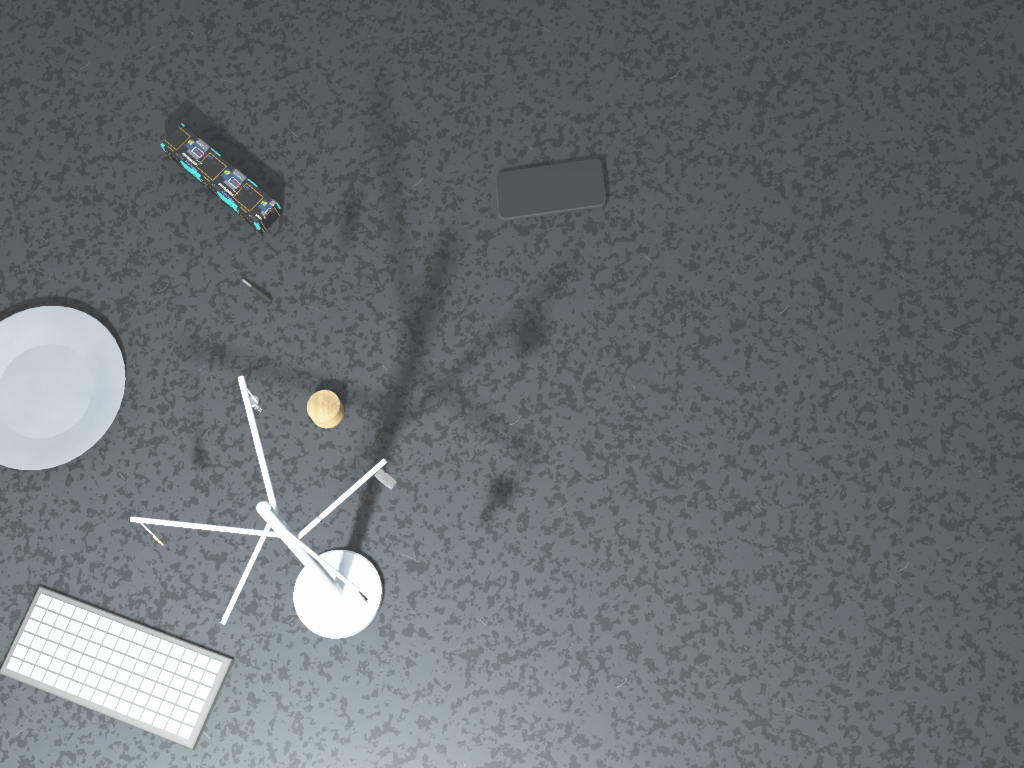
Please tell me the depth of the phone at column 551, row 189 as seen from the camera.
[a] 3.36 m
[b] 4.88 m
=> a
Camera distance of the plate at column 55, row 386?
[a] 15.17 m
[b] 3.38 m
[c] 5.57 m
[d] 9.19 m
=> b
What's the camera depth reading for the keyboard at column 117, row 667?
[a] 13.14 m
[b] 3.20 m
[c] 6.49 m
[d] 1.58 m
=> b
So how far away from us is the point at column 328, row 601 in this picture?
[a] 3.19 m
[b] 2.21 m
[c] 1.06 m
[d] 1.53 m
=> a
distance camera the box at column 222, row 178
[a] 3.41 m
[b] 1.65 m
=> a
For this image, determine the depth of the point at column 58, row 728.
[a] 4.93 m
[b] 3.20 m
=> b
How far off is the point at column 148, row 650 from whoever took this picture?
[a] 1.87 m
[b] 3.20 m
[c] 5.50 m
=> b
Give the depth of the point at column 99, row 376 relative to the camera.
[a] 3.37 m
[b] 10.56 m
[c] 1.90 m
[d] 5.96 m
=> a
